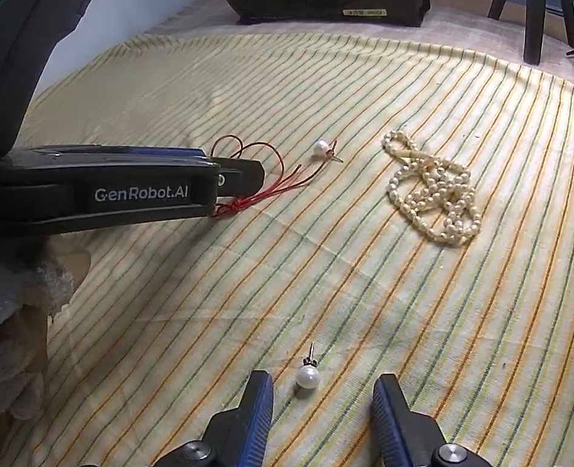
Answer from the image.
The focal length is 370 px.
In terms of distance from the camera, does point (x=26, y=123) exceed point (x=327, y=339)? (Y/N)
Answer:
Y
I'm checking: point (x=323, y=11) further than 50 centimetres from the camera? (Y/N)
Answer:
N
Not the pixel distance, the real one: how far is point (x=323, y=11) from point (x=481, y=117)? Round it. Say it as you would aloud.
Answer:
Twenty-five centimetres
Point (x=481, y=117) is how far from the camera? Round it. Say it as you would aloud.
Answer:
Twenty centimetres
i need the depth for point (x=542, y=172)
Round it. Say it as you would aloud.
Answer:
Sixteen centimetres
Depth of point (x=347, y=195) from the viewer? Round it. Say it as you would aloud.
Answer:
Eighteen centimetres
